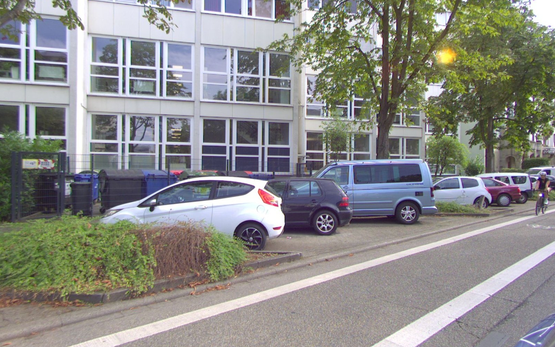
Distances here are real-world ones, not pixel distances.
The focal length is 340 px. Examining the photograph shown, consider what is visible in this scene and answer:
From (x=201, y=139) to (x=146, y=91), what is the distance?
366 centimetres

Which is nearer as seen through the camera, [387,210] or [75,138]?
[387,210]

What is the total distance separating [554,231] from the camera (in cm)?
943

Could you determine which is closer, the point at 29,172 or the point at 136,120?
the point at 29,172

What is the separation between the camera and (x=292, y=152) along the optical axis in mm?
19378

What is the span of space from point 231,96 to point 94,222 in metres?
14.0

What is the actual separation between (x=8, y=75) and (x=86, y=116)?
11.8 ft

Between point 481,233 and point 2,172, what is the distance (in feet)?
42.6

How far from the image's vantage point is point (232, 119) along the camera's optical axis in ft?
60.0

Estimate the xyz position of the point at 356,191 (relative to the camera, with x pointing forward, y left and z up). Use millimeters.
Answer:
(10848, -2434, -515)

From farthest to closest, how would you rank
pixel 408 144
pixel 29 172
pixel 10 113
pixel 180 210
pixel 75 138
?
pixel 408 144
pixel 10 113
pixel 75 138
pixel 29 172
pixel 180 210

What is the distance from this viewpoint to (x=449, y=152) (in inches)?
1169

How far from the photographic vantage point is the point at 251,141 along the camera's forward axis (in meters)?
21.0

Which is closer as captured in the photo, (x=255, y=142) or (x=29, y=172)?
(x=29, y=172)

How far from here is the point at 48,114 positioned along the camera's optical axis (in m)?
17.7

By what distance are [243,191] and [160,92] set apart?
41.1 feet

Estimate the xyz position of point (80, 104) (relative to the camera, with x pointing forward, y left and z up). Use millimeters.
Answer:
(15134, 9011, 3024)

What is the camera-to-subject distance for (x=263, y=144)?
1888 centimetres

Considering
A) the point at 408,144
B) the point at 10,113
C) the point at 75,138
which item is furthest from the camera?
the point at 408,144

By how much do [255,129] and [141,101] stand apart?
7467 millimetres

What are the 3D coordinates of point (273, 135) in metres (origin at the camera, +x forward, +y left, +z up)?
(23.30, 0.29, 2.48)

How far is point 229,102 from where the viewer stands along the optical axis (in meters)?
18.2

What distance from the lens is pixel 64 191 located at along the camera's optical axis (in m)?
11.2
